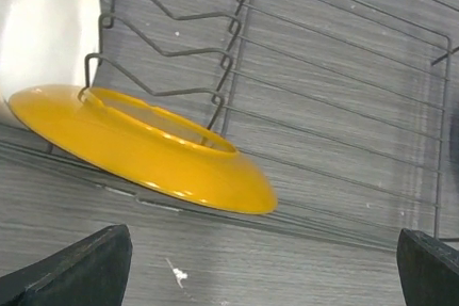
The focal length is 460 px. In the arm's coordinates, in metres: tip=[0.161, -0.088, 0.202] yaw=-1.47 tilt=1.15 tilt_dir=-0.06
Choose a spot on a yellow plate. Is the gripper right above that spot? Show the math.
Yellow plate: at (129, 137)
Where the gripper would land: (171, 275)
Error right in the image ≈ -0.040 m
Error up in the image ≈ 0.053 m
Image right, in the arm's axes = (cos(yaw), sin(yaw)) = (cos(-1.47), sin(-1.47)) = (0.101, -0.995)
Image up, in the arm's axes = (-sin(yaw), cos(yaw)) = (0.995, 0.101)
Move = error right × image right + error up × image up = -0.040 × (0.101, -0.995) + 0.053 × (0.995, 0.101) = (0.049, 0.045) m
Goal = tip + move = (0.161, -0.088) + (0.049, 0.045) = (0.210, -0.043) m
Length of the move = √(0.049² + 0.045²) = 0.067 m
Lined up (within 0.02 m)? 0.067 ≥ 0.02, so no
